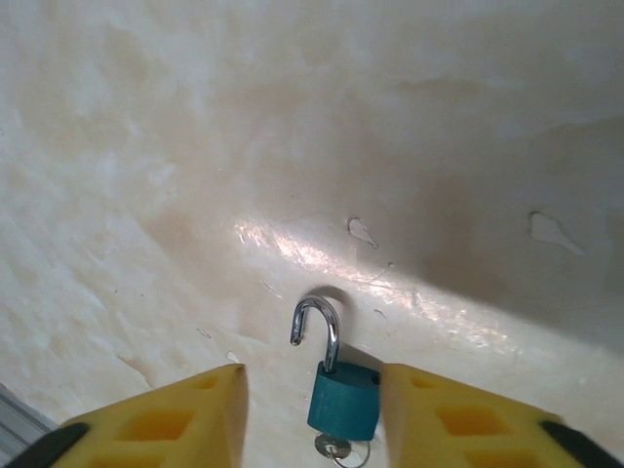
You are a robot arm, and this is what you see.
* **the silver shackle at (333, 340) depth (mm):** 129
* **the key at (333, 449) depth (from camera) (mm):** 145
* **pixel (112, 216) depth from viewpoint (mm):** 165
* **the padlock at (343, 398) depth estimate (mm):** 129
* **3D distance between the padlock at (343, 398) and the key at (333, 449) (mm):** 31
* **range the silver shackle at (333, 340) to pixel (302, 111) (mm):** 75
